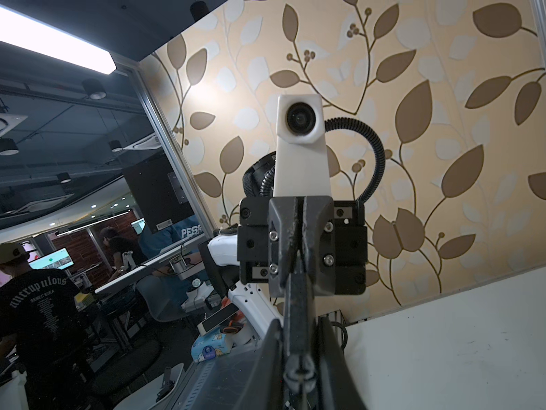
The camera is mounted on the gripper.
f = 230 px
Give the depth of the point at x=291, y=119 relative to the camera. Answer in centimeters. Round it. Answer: Approx. 17 centimetres.
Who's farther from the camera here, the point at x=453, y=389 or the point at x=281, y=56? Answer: The point at x=281, y=56.
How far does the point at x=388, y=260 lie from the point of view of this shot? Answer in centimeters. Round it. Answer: Approx. 68 centimetres.
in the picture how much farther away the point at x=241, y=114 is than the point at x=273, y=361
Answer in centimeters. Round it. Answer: Approx. 63 centimetres.
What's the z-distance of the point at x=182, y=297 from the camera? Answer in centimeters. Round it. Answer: Approx. 150 centimetres.
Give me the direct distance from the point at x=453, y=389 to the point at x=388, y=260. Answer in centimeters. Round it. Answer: Approx. 33 centimetres.
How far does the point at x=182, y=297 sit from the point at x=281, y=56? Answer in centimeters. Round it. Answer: Approx. 138 centimetres.
